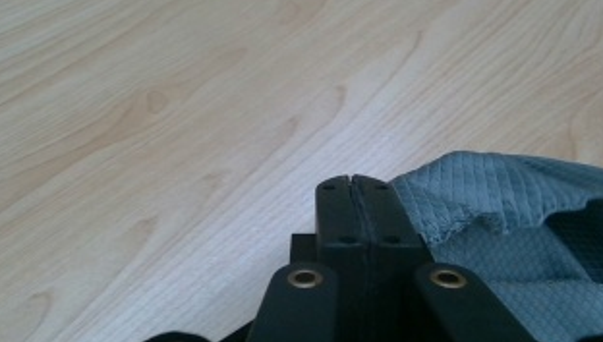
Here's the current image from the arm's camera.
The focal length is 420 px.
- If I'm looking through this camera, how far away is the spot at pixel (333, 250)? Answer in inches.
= 3.2
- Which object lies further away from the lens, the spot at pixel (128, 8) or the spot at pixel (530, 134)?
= spot at pixel (128, 8)
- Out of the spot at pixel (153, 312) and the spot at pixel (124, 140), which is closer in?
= spot at pixel (153, 312)
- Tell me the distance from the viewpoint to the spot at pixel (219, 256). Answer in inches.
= 7.0
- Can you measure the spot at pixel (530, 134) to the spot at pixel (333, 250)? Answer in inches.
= 6.7
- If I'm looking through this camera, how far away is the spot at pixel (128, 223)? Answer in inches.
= 7.3
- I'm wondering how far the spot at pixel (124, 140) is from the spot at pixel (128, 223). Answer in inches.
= 1.8
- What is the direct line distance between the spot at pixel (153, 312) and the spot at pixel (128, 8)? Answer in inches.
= 7.4
